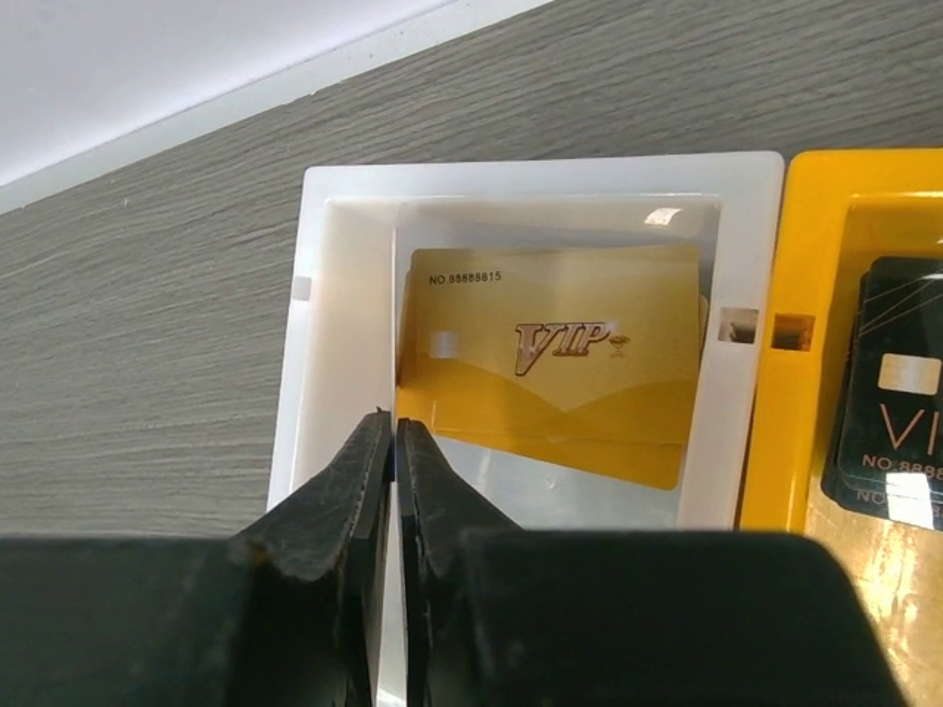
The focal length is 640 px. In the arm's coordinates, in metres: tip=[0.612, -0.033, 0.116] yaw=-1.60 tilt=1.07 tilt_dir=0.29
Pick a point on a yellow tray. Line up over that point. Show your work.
Yellow tray: pixel (877, 202)
Where the gripper would land: (484, 426)
Error right in the picture ≈ 0.097 m
Error up in the picture ≈ 0.042 m
Picture right, in the arm's axes = (cos(yaw), sin(yaw)) = (cos(-1.60), sin(-1.60)) = (-0.029, -1.000)
Picture up, in the arm's axes = (-sin(yaw), cos(yaw)) = (1.000, -0.029)
Move = error right · picture right + error up · picture up = 0.097 · (-0.029, -1.000) + 0.042 · (1.000, -0.029) = (0.039, -0.098) m
Goal = tip + move = (0.612, -0.033) + (0.039, -0.098) = (0.651, -0.131) m
Distance to move = √(0.039² + (-0.098)²) = 0.105 m
Lined up before moving (within 0.02 m)? 0.105 ≥ 0.02, so no
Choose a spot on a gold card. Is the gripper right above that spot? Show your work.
Gold card: pixel (551, 335)
Where the gripper would land: (484, 426)
Error right in the picture ≈ 0.022 m
Error up in the picture ≈ 0.027 m
Picture right, in the arm's axes = (cos(yaw), sin(yaw)) = (cos(-1.60), sin(-1.60)) = (-0.029, -1.000)
Picture up, in the arm's axes = (-sin(yaw), cos(yaw)) = (1.000, -0.029)
Move = error right · picture right + error up · picture up = 0.022 · (-0.029, -1.000) + 0.027 · (1.000, -0.029) = (0.026, -0.023) m
Goal = tip + move = (0.612, -0.033) + (0.026, -0.023) = (0.638, -0.056) m
Distance to move = √(0.026² + (-0.023)²) = 0.035 m
Lined up (within 0.02 m)? 0.035 ≥ 0.02, so no
